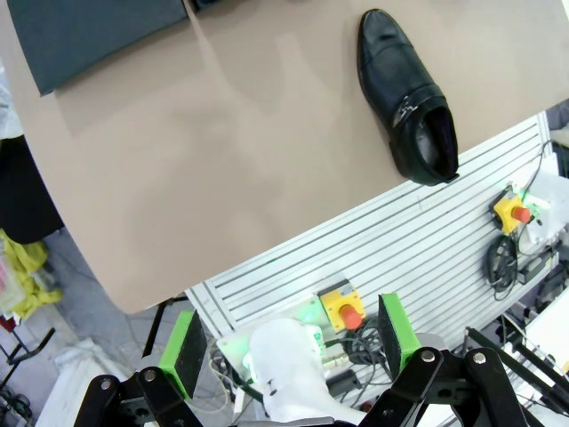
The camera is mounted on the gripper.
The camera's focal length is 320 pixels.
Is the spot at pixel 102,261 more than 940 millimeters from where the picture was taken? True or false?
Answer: false
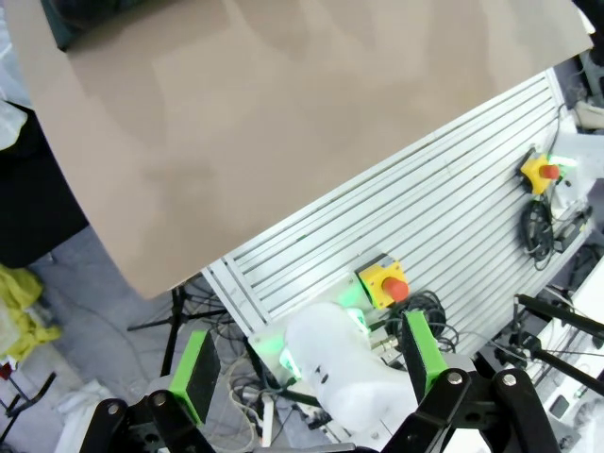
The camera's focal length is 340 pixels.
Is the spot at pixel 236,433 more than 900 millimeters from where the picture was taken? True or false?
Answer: true
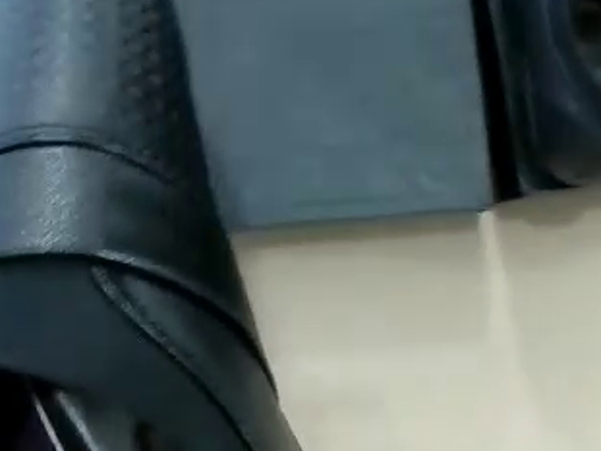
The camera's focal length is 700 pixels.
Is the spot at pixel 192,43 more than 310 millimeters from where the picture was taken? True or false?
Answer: true
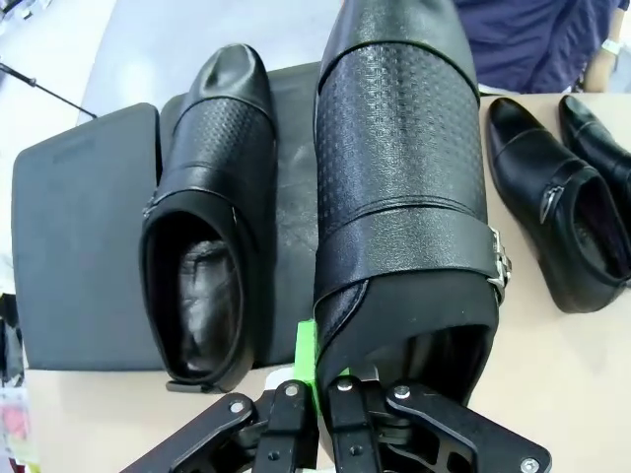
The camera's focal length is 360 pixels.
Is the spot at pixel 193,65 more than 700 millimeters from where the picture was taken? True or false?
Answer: true
